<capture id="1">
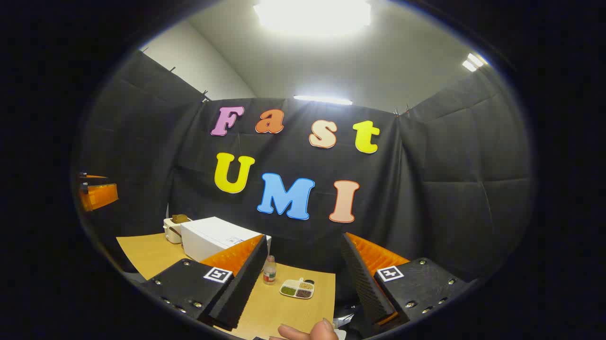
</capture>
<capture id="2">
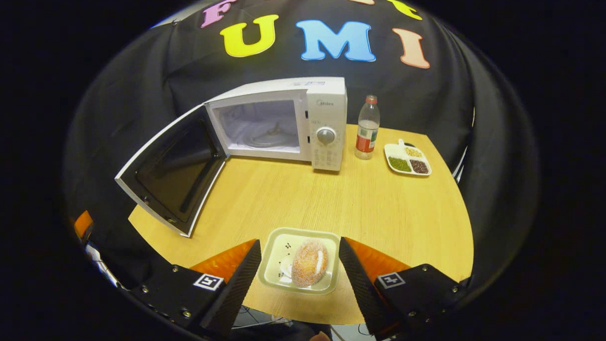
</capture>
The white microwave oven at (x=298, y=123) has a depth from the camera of 38 centimeters.
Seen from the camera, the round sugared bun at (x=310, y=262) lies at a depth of 21 centimeters.
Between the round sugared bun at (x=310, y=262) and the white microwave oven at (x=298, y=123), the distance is 34 centimeters.
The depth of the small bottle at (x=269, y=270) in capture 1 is 52 centimeters.
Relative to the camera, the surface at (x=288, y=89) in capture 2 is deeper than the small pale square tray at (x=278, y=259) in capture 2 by 6 centimeters.
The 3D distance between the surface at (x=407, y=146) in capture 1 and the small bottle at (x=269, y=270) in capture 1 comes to 116 centimeters.
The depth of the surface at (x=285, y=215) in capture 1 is 94 centimeters.
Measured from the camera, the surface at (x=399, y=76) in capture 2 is 52 centimeters away.
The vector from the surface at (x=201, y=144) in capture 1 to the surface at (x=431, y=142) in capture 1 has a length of 165 centimeters.
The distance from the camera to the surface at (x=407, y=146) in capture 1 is 86 centimeters.
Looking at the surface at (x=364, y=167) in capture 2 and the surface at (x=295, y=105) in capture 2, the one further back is the surface at (x=364, y=167) in capture 2.
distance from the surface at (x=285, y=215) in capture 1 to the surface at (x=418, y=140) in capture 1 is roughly 103 centimeters
